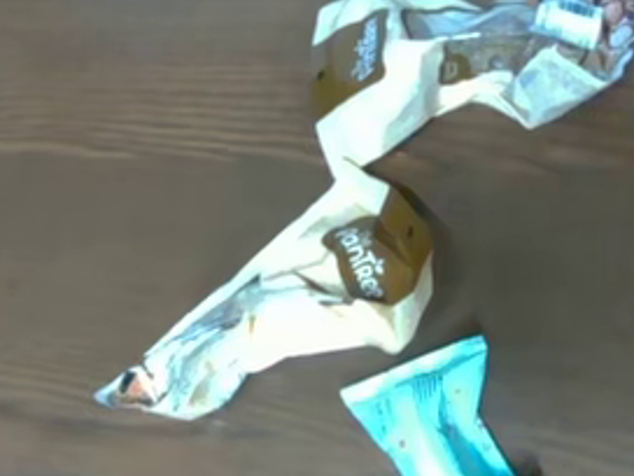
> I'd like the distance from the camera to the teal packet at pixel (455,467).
0.382 metres
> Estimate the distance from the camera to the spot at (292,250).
0.471 metres
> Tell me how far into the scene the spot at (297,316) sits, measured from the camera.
0.434 metres
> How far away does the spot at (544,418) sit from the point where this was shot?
0.424 metres
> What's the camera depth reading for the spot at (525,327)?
0.444 metres
